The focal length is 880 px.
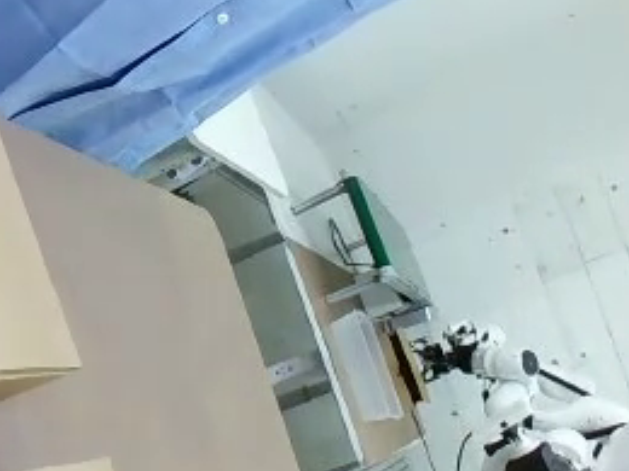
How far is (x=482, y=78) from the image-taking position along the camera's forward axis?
12.172 feet

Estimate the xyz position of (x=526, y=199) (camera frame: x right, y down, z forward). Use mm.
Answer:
(870, -158, 3539)

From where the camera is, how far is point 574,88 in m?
3.604

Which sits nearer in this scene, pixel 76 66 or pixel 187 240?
pixel 76 66

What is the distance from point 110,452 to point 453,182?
3042 mm

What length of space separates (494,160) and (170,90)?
2875 mm

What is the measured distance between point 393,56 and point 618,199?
106.7cm

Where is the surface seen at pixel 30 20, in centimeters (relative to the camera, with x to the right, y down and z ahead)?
(-23.8, -19.0, 71.5)

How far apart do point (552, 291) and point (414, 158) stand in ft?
2.609

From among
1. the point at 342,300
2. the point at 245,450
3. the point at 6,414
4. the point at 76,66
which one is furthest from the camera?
the point at 342,300

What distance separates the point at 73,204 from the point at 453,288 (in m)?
2.822

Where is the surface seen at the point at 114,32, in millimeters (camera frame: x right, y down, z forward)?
(-171, -182, 751)

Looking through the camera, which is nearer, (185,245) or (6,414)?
(6,414)

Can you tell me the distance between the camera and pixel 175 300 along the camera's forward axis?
3.286 feet

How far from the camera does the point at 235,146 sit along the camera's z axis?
165.3 centimetres

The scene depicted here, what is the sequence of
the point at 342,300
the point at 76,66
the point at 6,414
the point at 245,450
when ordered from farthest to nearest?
1. the point at 342,300
2. the point at 245,450
3. the point at 76,66
4. the point at 6,414

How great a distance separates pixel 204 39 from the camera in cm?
81.3

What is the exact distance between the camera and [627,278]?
3.374 m

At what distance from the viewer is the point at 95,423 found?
2.333 feet

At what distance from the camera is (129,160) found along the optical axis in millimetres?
1006

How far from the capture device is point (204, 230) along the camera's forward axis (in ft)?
3.958

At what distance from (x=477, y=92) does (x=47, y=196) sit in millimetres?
3113

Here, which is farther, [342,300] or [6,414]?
[342,300]
